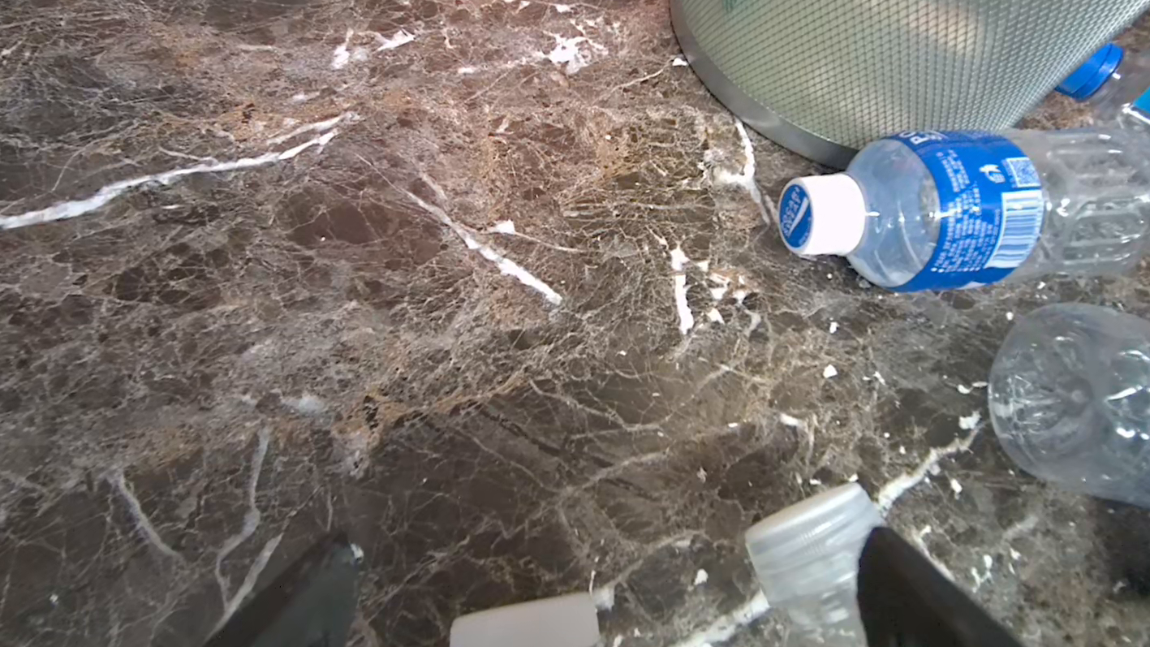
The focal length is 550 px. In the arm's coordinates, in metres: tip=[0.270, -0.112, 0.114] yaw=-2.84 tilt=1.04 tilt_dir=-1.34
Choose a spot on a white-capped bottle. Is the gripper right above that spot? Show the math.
White-capped bottle: at (523, 643)
Going straight down, the gripper lands at: (555, 592)
Offset right in the image ~ -0.010 m
Offset up in the image ~ -0.013 m
Image right, in the arm's axes = (cos(yaw), sin(yaw)) = (cos(-2.84), sin(-2.84)) = (-0.955, -0.297)
Image up, in the arm's axes = (-sin(yaw), cos(yaw)) = (0.297, -0.955)
Move = offset right * image right + offset up * image up = -0.010 * (-0.955, -0.297) + (-0.013) * (0.297, -0.955) = (0.006, 0.015) m
New position = tip + move = (0.270, -0.112) + (0.006, 0.015) = (0.276, -0.097) m
Distance to move = sqrt(0.006**2 + 0.015**2) = 0.016 m
Lined up (within 0.02 m)? 0.016 < 0.02, so yes
